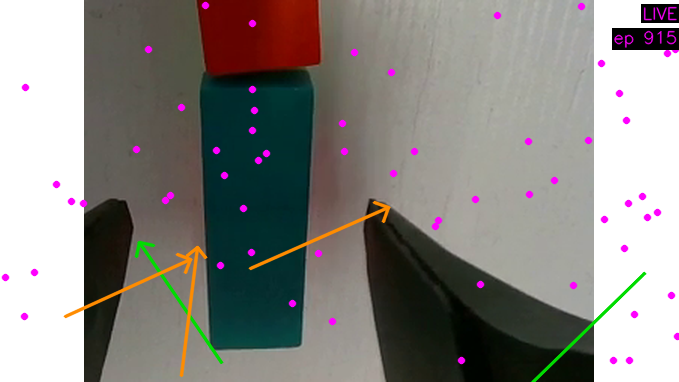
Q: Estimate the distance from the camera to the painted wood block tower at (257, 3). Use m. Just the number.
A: 0.121
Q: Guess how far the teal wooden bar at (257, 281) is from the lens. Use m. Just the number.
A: 0.150
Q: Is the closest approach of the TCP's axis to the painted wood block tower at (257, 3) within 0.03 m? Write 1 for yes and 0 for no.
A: 0
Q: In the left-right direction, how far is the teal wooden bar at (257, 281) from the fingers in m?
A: right: 0.003
